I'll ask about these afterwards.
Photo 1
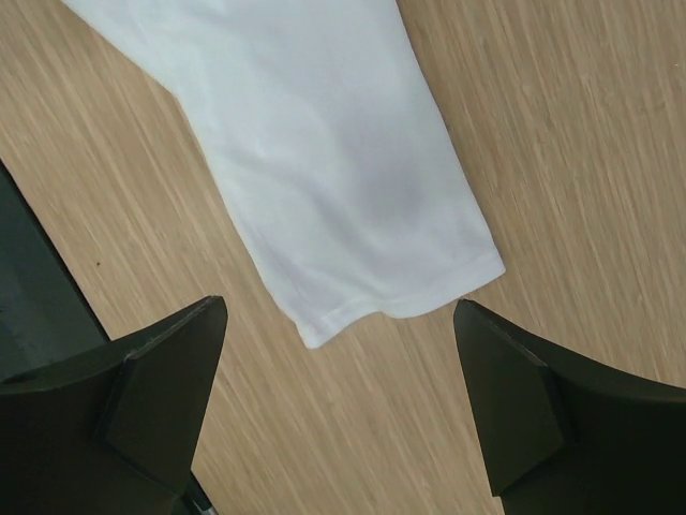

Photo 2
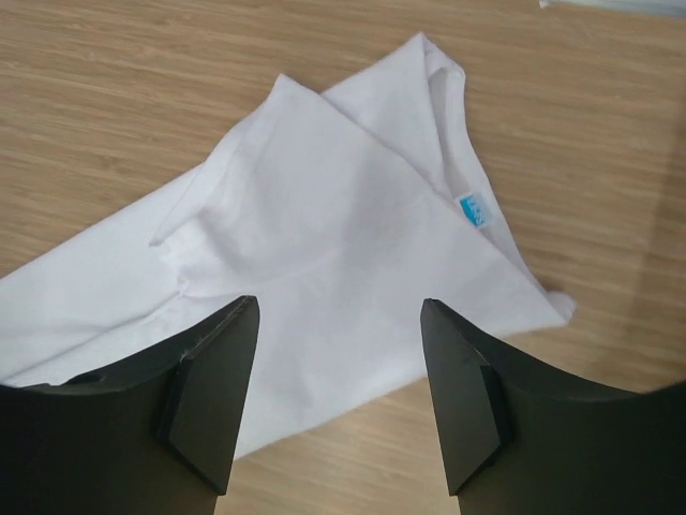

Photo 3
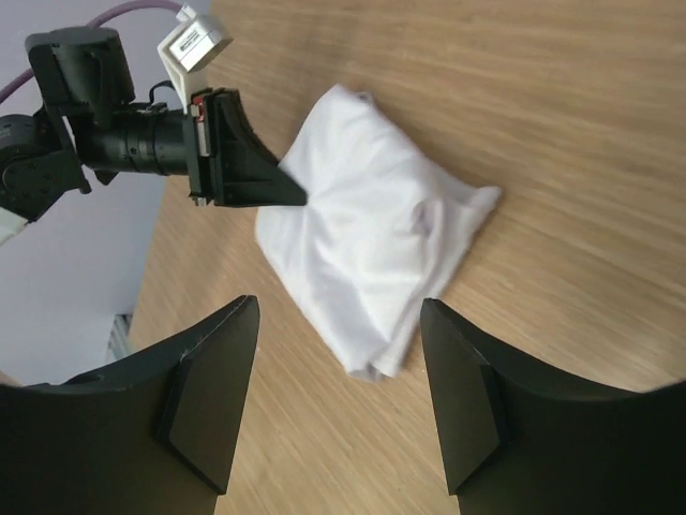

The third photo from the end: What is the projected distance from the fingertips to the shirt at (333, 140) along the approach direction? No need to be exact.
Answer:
0.14 metres.
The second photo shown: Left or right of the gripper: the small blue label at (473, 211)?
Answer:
Right.
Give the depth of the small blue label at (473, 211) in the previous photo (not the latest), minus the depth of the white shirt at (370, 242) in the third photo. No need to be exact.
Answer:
-0.06 metres.
